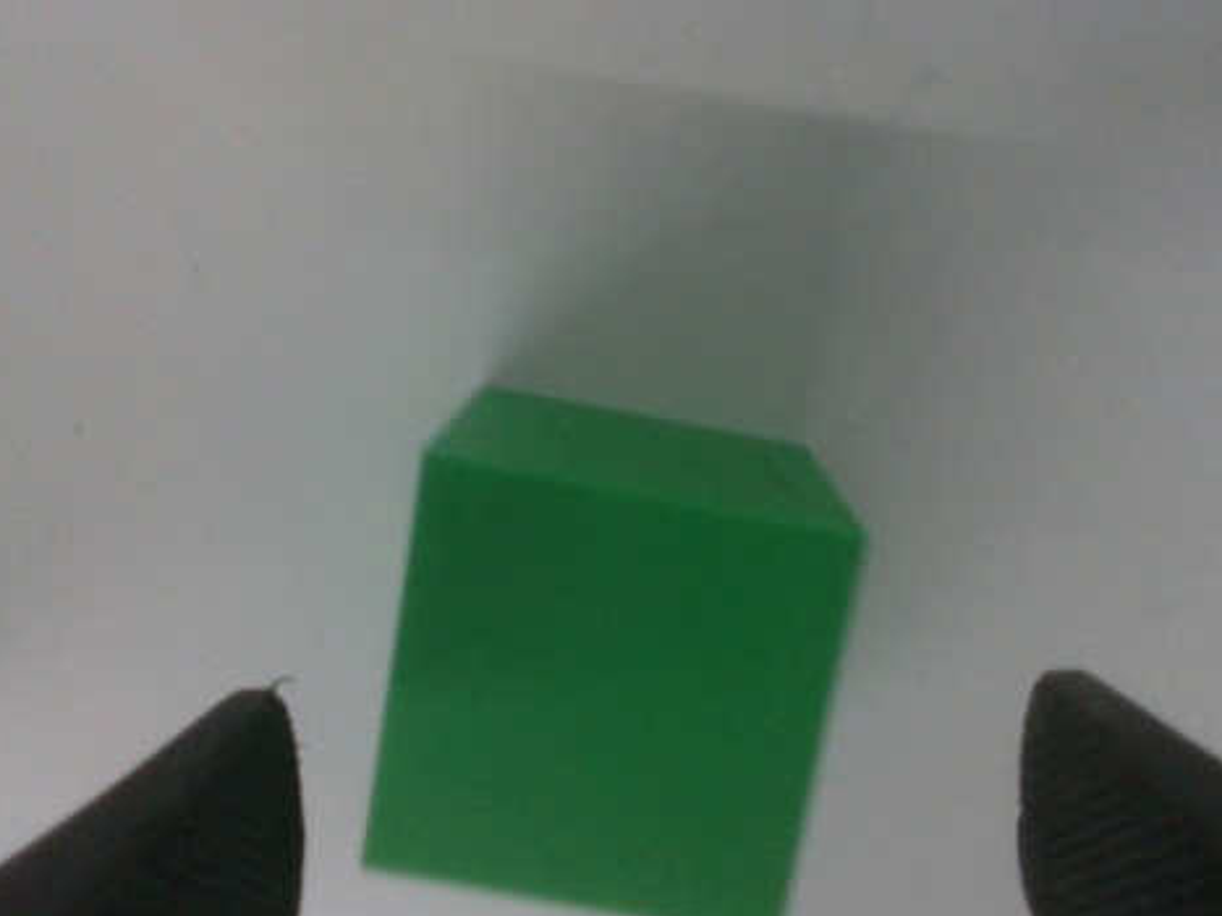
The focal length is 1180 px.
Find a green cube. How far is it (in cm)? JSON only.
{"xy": [613, 687], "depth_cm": 13.0}
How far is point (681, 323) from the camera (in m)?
0.167
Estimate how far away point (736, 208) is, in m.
0.164
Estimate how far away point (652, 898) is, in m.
0.136
